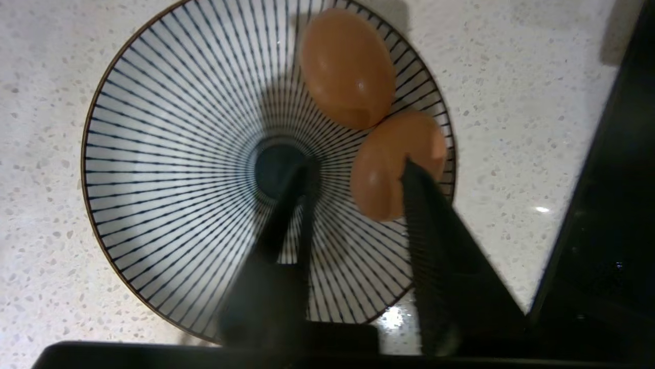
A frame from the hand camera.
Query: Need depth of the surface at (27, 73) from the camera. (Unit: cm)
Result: approx. 17.6 centimetres
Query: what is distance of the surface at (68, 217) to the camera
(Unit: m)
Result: approx. 0.179 metres
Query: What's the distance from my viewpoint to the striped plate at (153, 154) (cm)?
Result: approx. 17.0 centimetres
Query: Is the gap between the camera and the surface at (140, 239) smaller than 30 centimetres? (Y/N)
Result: Y
